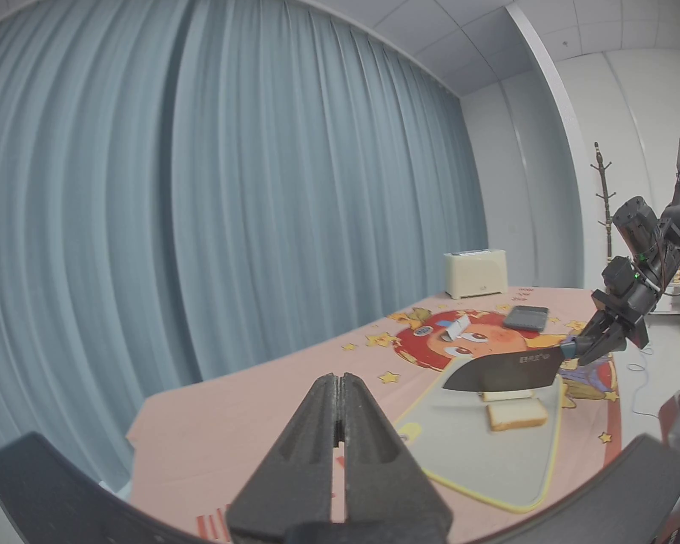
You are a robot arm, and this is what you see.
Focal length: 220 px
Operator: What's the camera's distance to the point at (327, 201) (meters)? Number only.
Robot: 1.162
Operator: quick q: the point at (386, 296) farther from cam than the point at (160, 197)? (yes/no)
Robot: yes
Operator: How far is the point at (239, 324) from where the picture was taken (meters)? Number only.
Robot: 0.880
